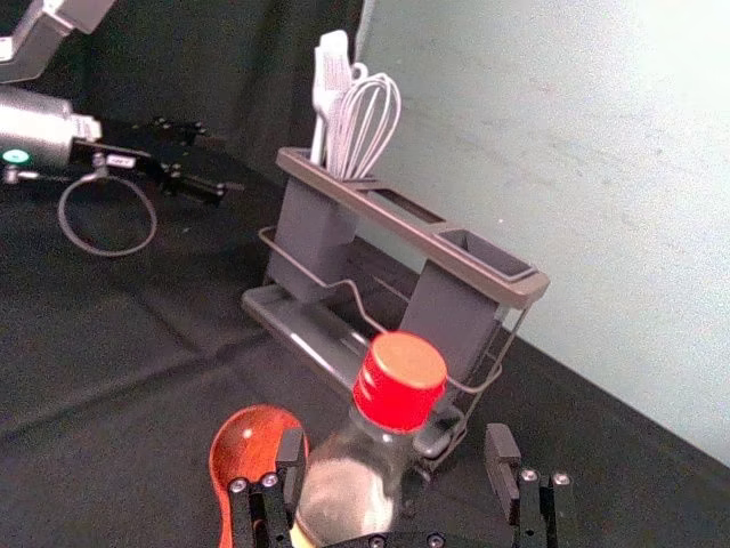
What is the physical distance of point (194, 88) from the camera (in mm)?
848

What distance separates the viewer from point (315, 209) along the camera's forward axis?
372 mm

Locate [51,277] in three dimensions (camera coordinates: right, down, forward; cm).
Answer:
(-27.4, 0.2, 39.1)

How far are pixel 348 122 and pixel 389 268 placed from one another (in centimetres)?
29.3

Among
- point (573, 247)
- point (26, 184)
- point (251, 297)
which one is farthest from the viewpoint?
point (573, 247)

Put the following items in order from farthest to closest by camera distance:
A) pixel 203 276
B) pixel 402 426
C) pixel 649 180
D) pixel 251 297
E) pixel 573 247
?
pixel 573 247 > pixel 649 180 > pixel 203 276 > pixel 251 297 > pixel 402 426

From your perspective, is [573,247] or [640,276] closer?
[640,276]

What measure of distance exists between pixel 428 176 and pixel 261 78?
0.392 metres

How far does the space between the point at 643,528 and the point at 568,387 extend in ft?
0.518

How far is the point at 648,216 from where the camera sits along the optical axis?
2.323 feet

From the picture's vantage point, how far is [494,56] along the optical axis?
793 mm

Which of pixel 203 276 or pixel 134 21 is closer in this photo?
pixel 203 276

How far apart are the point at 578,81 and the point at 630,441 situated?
0.563m

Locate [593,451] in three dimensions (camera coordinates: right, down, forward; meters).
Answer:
(0.215, 0.165, 0.417)

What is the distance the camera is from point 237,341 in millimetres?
396

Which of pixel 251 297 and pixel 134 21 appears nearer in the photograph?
pixel 251 297

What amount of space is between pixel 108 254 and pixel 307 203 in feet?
0.653

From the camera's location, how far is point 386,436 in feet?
0.525

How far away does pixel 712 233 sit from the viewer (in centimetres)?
66.4

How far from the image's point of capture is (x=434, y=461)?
33.5 cm

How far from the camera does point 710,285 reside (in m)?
0.679

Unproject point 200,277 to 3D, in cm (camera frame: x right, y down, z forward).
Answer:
(-16.8, 0.3, 46.0)

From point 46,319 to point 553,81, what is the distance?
779mm
